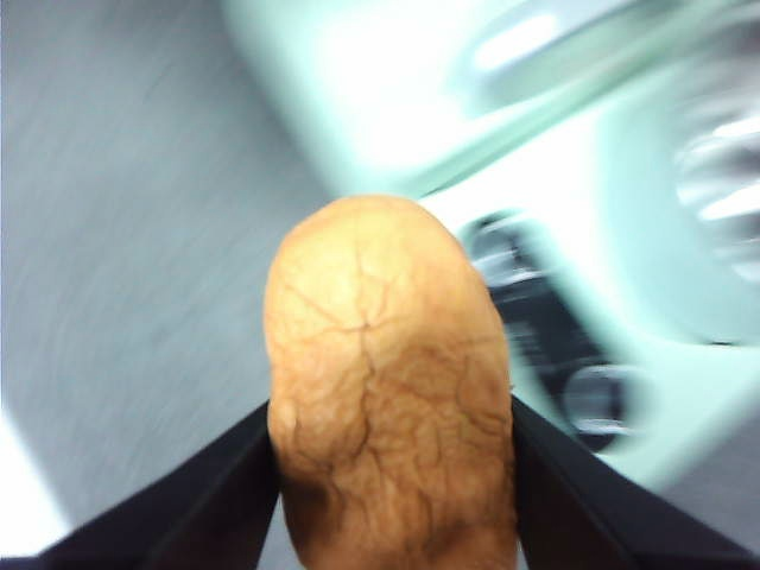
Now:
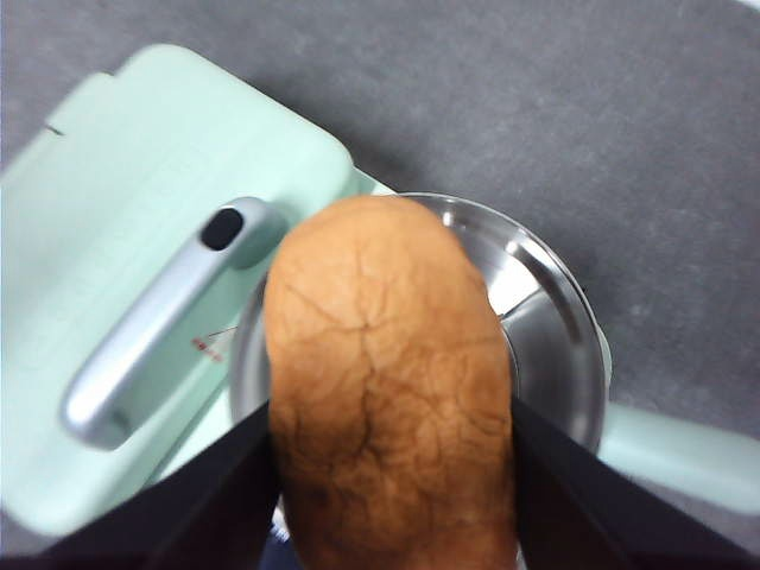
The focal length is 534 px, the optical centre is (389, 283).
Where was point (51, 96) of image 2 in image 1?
out of view
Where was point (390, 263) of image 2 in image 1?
moved
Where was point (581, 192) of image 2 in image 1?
out of view
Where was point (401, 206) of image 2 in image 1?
moved
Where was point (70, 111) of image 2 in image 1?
out of view
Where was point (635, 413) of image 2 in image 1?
out of view
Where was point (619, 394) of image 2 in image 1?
out of view
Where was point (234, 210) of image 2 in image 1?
out of view
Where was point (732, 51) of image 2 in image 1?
out of view
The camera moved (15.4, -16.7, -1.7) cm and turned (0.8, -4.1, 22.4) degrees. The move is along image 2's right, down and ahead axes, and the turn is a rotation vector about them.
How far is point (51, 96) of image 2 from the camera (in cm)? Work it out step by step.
In image 1: out of view, so can't triangulate
Estimated depth ≈ 43.0 cm
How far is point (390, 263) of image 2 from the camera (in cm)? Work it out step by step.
In image 1: it moved, so can't triangulate
Estimated depth ≈ 10.1 cm
